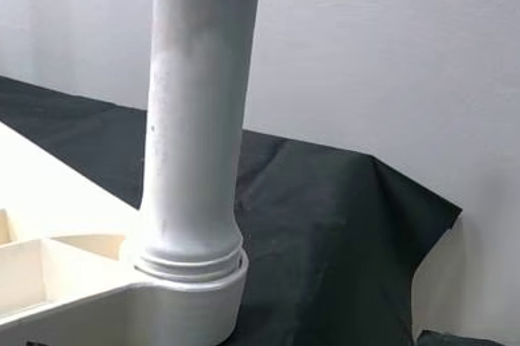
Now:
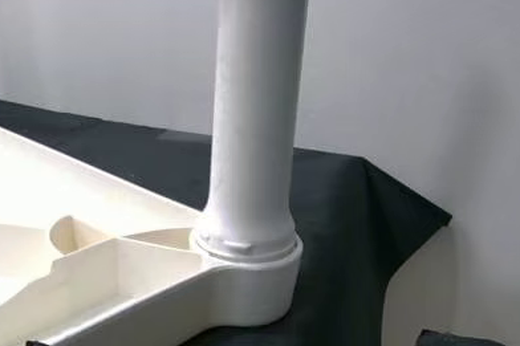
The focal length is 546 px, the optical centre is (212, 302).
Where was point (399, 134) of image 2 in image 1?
[416, 131]
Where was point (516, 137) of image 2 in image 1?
out of view
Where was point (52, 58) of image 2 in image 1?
[69, 39]
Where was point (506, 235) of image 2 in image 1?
out of view
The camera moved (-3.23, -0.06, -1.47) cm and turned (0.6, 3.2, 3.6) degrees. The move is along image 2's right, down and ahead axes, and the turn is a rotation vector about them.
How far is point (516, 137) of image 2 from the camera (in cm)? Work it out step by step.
In image 1: out of view, so can't triangulate
Estimated depth ≈ 50.1 cm
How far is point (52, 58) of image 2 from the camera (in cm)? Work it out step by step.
In image 1: (69, 39)
Lens distortion: small
Without the rotation = (69, 39) rotated by (-0.6, -3.2, -3.6) degrees = (20, 52)
Shift in x = 20 − 52 = -32 px
Pixels from centre = 20 − 212 = -192 px
Depth = (focal length × move right − pixels from centre × move ahead) / shift = (546 × (-3.23) − (-192) × (-1.47)) / (-32) = (-1763.58 − 282.24) / (-32) = -2045.82 / (-32) = 63.9 cm
